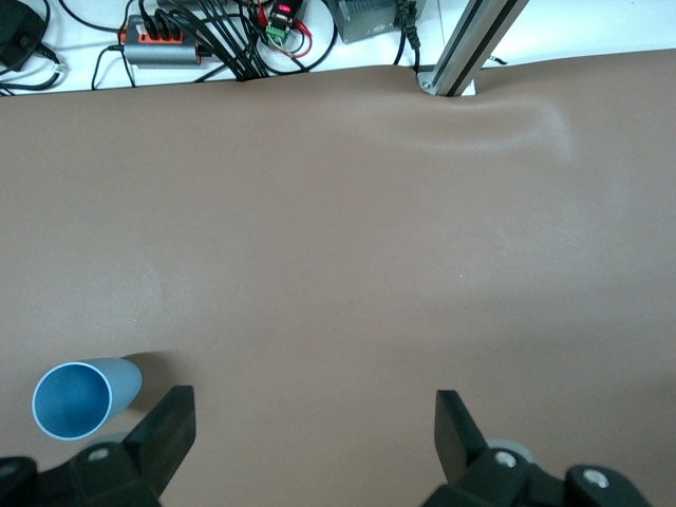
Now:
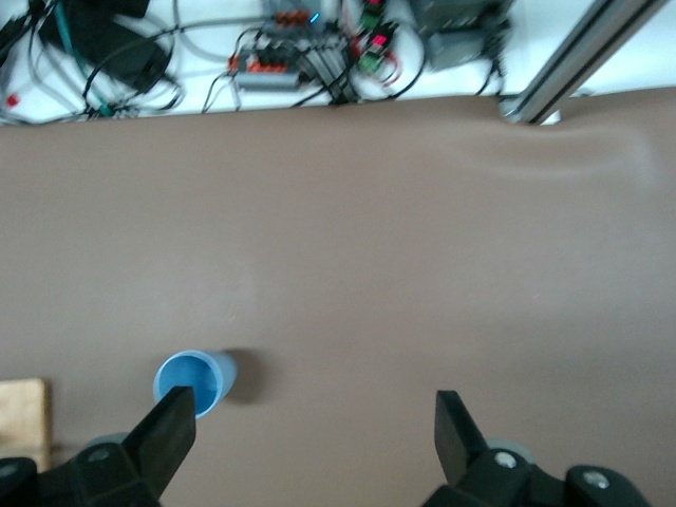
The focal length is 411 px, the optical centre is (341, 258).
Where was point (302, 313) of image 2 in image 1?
[214, 308]
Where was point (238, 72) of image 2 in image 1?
[126, 44]
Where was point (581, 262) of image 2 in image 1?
[504, 238]
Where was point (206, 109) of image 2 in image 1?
[96, 86]
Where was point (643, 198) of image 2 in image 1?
[562, 169]
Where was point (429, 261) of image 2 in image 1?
[349, 245]
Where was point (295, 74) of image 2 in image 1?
[193, 46]
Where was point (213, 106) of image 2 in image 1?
[104, 82]
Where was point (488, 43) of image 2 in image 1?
[399, 12]
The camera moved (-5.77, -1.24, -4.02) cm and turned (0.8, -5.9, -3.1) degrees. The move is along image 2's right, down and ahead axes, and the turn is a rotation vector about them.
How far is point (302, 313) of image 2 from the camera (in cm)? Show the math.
In image 1: (214, 308)
Lens distortion: small
Corrected for the turn = (214, 308) rotated by (-0.8, 5.9, 3.1) degrees = (256, 307)
Disparity in x = 256 - 302 = -46 px
Pixels from centre = 256 - 341 = -85 px
Depth = (focal length * move right - pixels from centre * move ahead) / disparity = (411 * (-5.77) - (-85) * (-4.02)) / (-46) = (-2371.47 - 341.7) / (-46) = -2713.17 / (-46) = 59.0 cm
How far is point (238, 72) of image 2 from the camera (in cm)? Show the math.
In image 1: (126, 44)
Lens distortion: small
Corrected for the turn = (126, 44) rotated by (-0.8, 5.9, 3.1) degrees = (189, 51)
Disparity in x = 189 - 238 = -49 px
Pixels from centre = 189 - 341 = -152 px
Depth = (focal length * move right - pixels from centre * move ahead) / disparity = (411 * (-5.77) - (-152) * (-4.02)) / (-49) = (-2371.47 - 611.04) / (-49) = -2982.51 / (-49) = 60.9 cm
